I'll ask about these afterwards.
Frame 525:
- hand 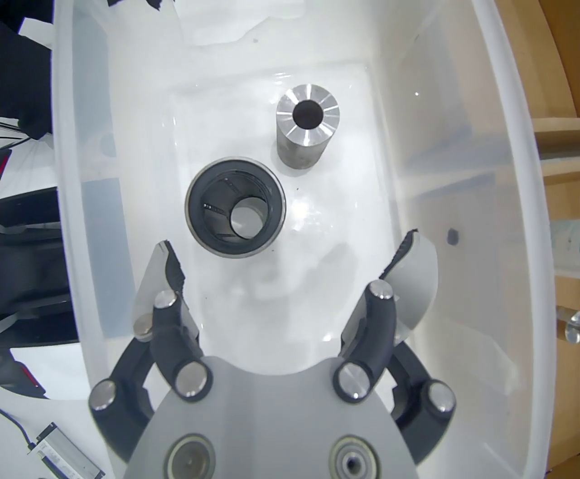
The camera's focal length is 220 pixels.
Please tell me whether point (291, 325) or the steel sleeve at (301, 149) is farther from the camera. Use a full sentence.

Given point (291, 325) and the steel sleeve at (301, 149), the farther one from the lens is point (291, 325).

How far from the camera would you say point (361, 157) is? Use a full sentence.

Seen from the camera, point (361, 157) lies at a depth of 178 mm.

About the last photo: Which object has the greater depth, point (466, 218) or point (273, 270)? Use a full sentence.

Between point (466, 218) and point (273, 270), the more distant from the lens is point (273, 270).

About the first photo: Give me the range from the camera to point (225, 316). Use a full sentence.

From the lens, point (225, 316) is about 177 mm away.

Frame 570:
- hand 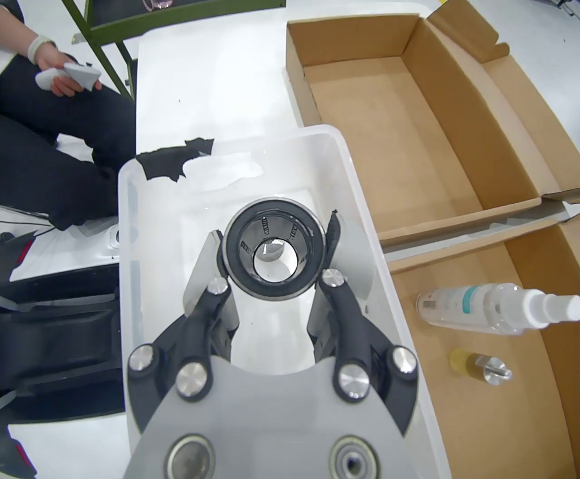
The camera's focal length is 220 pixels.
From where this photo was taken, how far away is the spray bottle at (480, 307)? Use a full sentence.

From the lens, the spray bottle at (480, 307) is about 155 mm away.

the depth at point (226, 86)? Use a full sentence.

The estimated depth of point (226, 86) from the camera is 335 mm.

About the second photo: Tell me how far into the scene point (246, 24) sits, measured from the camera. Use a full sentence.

The estimated depth of point (246, 24) from the camera is 379 mm.

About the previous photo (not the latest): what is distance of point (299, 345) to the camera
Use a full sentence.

The z-distance from the camera to point (299, 345) is 178 mm.

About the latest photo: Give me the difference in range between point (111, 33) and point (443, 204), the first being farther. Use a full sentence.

The range offset of point (111, 33) beyond point (443, 204) is 321 mm.

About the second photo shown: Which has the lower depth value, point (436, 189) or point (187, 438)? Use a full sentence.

Looking at point (436, 189) and point (187, 438), the camera sits closer to point (187, 438).

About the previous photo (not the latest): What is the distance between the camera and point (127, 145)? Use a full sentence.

The range from the camera to point (127, 145) is 134 mm.

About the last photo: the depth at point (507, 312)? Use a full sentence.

Point (507, 312) sits 138 mm from the camera.

